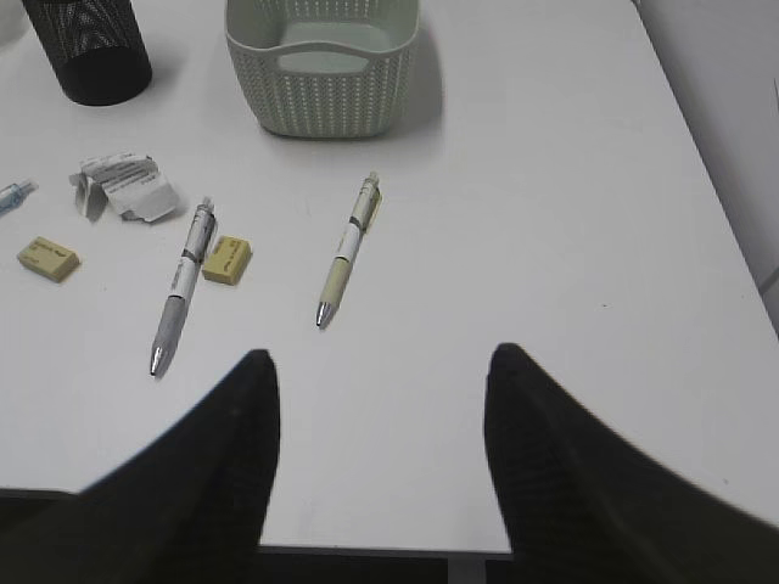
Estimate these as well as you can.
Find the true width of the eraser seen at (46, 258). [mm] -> 22 mm.
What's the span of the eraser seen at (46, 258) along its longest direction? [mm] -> 34 mm.
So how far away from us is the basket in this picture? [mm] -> 463 mm.
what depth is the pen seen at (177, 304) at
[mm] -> 385 mm.
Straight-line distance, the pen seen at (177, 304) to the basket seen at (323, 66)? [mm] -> 213 mm.
